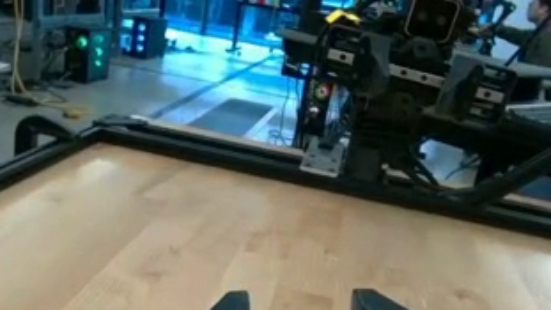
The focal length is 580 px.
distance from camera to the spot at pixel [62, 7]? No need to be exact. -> Around 4.4 m
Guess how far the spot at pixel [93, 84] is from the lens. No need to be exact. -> Around 4.3 m
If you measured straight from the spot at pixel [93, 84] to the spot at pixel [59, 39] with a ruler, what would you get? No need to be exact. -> Around 0.4 m
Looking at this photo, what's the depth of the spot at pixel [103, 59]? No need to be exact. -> Around 4.5 m
